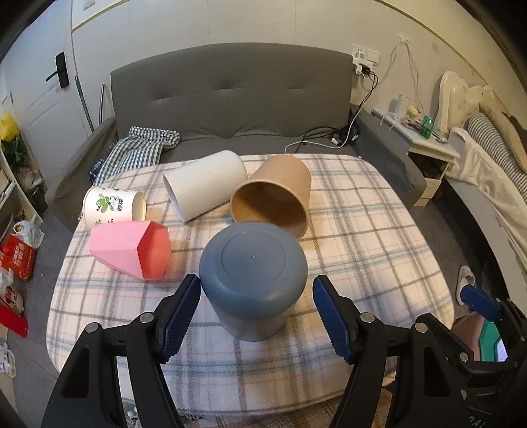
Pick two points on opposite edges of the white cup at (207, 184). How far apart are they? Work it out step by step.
True span ≈ 6.8 cm
Edge pixels: (195, 159), (218, 206)
Span in pixels = √((218 - 195)² + (206 - 159)²) = 52 px
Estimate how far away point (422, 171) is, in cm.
88.5
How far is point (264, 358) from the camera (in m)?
0.158
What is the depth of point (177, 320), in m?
0.077
